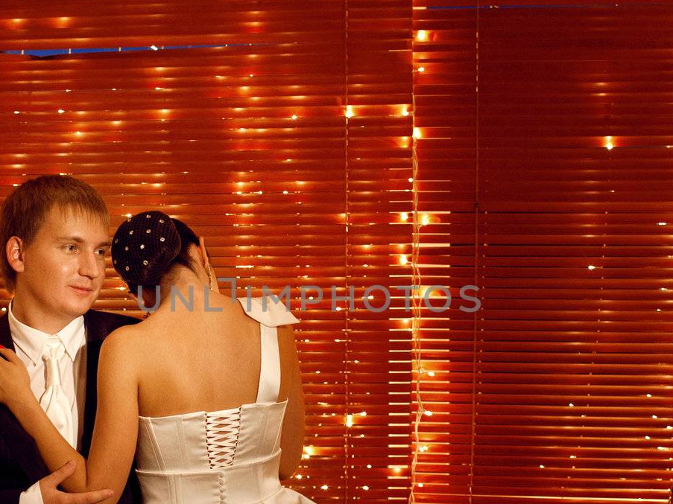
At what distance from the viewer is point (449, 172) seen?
2391 millimetres

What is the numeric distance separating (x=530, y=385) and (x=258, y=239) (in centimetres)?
102

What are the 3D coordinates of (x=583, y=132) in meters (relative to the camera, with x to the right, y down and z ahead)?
(0.81, -0.39, 2.39)

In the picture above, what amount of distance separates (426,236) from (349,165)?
349mm

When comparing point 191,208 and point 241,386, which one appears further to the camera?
point 191,208

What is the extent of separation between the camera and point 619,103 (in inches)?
94.4

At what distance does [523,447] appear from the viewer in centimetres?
234

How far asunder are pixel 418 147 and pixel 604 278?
746 millimetres

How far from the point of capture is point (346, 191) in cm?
234

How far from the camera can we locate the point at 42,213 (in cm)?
185

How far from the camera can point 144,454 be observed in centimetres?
175

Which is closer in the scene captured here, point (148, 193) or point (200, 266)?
point (200, 266)

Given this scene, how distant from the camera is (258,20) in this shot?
2388mm

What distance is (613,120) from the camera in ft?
7.85

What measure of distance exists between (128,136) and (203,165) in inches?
10.6

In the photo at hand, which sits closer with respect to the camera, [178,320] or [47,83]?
[178,320]

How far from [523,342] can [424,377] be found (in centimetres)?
35

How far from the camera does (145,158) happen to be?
236 cm

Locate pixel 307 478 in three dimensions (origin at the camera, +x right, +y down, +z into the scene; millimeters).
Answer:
(-99, 759, 2333)

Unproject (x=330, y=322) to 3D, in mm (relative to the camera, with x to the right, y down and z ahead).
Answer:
(-22, 236, 2337)

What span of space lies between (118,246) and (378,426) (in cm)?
109
